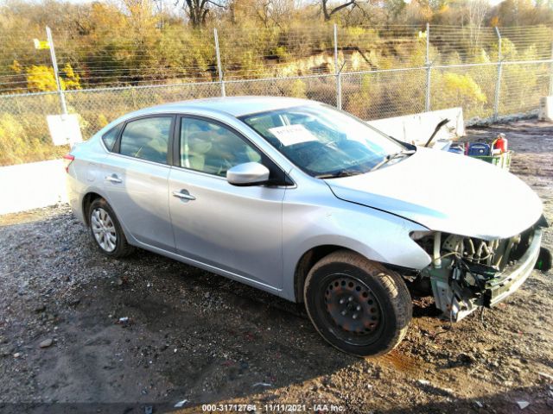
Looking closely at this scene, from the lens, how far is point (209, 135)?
3711mm

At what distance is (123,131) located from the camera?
14.9 feet

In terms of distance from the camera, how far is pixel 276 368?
9.84 feet

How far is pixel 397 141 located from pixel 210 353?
2.61 meters

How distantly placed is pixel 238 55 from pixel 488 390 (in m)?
15.6

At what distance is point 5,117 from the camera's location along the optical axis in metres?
10.6

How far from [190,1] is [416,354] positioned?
2134 centimetres

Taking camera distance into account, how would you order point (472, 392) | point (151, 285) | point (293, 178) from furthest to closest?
point (151, 285), point (293, 178), point (472, 392)

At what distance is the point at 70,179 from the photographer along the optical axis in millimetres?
5098

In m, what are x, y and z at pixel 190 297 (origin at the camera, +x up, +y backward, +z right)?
(-0.83, -4.05, -0.79)

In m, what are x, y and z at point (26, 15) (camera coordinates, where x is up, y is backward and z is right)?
(7.50, -17.20, -9.81)

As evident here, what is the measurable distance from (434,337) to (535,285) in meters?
1.34

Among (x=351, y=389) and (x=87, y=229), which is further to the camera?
(x=87, y=229)

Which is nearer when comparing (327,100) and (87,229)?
(87,229)

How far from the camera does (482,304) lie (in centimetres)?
274

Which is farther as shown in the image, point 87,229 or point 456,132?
point 456,132

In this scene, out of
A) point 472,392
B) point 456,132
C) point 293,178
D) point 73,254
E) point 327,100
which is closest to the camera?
point 472,392

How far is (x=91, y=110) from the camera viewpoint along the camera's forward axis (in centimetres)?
1172

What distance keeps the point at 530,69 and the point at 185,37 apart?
13.3 metres

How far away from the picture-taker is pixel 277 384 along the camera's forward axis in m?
2.85

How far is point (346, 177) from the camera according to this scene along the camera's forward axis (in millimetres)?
3150

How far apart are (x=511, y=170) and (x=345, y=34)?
15371mm

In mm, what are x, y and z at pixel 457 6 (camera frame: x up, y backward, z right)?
(13163, -28750, 11861)
